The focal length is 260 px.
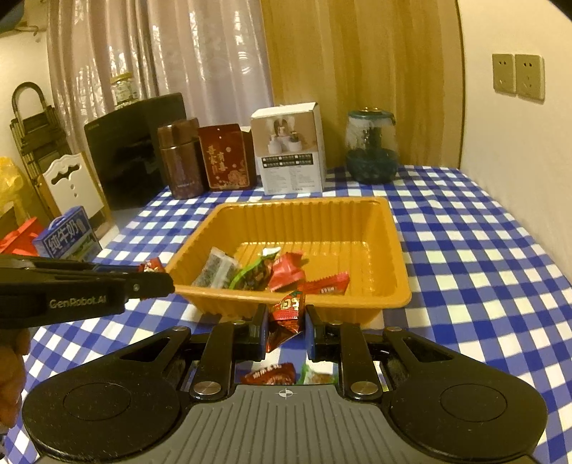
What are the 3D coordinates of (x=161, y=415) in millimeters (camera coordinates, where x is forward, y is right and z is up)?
(44, -26, -36)

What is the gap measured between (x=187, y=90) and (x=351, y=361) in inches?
67.85

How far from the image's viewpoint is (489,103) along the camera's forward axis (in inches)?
16.24

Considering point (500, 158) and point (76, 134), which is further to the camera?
point (76, 134)

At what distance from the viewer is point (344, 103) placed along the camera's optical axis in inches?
22.88

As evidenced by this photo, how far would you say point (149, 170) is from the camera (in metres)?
0.81

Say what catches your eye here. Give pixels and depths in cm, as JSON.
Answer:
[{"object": "orange tray", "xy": [397, 246], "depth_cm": 27.9}]

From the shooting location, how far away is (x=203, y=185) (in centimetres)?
64.5

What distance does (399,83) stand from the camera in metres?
0.53

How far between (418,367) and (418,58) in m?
0.72

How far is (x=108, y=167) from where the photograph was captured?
0.81m

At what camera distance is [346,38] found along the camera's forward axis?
0.48 meters

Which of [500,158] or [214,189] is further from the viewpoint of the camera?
[214,189]

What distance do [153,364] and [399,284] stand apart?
222 millimetres

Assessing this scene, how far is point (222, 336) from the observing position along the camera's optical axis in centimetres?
8.2

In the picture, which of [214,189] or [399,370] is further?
[214,189]

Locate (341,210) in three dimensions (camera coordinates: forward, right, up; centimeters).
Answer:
(39.3, 8.4, 5.4)

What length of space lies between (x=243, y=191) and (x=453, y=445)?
63.7cm
